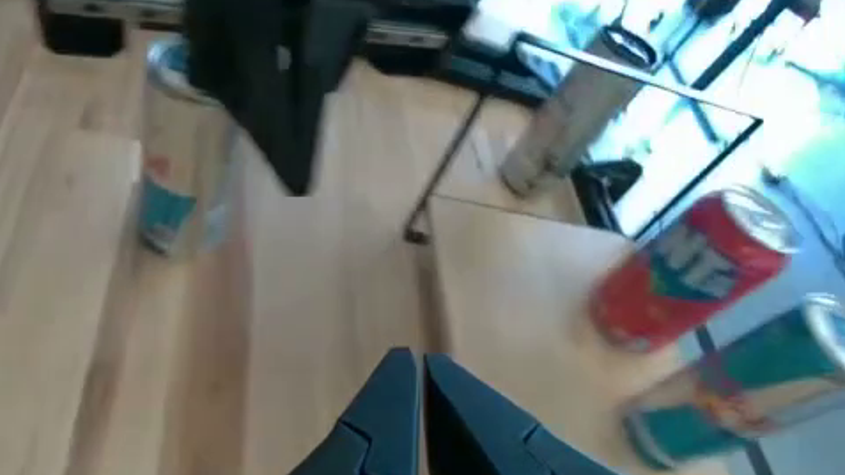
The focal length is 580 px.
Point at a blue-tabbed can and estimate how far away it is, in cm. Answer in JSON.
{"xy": [813, 362], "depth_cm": 27.1}
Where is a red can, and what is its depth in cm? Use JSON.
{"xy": [727, 245], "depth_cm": 33.1}
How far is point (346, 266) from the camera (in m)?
0.42
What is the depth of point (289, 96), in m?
0.23
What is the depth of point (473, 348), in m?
0.36
